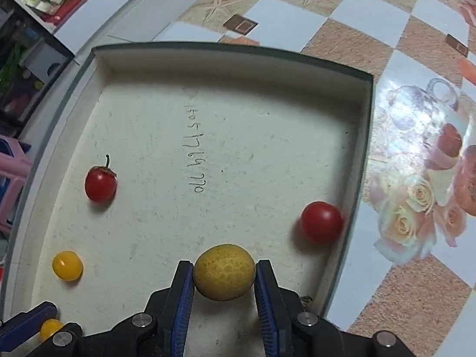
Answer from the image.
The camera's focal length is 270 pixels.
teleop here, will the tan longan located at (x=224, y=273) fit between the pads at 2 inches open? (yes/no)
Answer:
Yes.
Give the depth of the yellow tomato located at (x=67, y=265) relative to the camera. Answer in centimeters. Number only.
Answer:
15.5
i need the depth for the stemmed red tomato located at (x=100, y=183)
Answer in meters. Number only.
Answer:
0.158
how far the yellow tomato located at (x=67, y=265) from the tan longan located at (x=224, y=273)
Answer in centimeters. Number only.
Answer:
11.7
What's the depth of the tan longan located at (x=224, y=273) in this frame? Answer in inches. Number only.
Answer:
4.2
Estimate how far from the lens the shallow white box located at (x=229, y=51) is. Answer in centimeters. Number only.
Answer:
14.6
